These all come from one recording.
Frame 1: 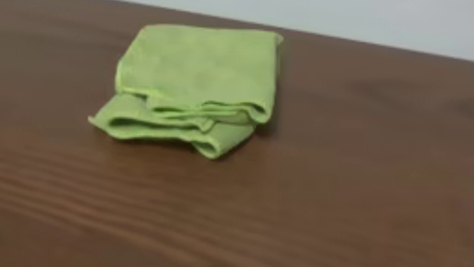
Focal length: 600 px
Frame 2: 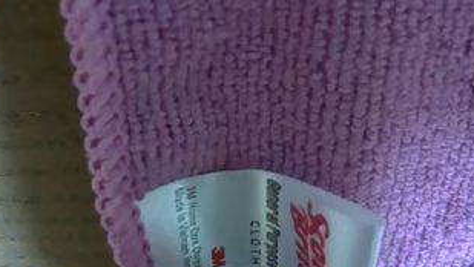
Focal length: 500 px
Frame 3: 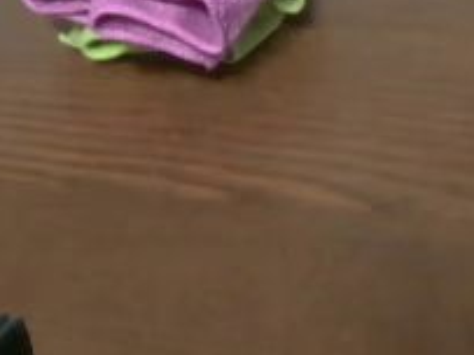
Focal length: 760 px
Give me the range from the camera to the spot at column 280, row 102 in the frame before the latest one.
approximately 7.5 cm
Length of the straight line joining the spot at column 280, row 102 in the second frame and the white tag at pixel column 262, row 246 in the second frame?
approximately 2.7 cm
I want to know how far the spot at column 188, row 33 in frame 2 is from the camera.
approximately 6.9 cm
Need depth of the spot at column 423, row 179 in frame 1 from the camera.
approximately 42.2 cm
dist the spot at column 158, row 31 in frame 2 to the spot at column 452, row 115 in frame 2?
approximately 4.6 cm
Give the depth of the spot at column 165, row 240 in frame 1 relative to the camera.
approximately 35.2 cm
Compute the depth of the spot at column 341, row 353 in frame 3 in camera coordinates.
approximately 27.9 cm
